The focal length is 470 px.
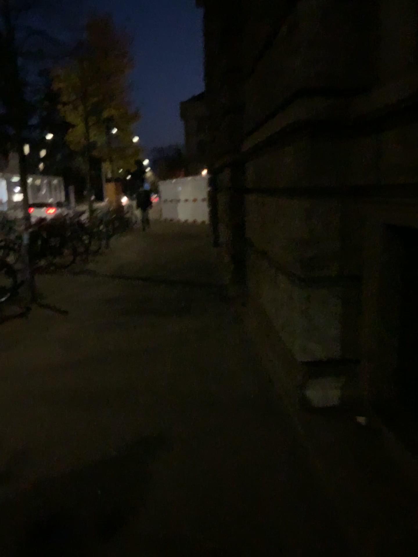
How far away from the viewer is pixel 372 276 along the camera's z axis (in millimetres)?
2551

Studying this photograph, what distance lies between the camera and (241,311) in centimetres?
492

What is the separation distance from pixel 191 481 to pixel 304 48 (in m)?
2.27

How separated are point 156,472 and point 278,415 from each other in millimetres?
821

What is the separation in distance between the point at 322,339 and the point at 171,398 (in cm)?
107

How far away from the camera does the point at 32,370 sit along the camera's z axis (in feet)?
12.3

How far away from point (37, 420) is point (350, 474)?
188 cm

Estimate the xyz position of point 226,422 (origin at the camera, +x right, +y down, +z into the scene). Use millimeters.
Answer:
(107, 874, 2725)

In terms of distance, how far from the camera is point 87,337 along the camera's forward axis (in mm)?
4520

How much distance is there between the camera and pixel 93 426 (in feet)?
9.06

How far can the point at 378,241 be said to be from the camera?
2496 millimetres

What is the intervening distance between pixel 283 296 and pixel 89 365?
173 centimetres

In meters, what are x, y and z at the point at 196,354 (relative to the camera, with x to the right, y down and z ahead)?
(-0.10, 0.68, 3.87)

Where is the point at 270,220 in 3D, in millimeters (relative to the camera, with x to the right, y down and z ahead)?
(422, -359, 3184)

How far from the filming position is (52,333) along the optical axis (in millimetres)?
4730

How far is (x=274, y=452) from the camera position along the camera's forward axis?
2.38m

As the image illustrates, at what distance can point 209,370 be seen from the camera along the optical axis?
353cm
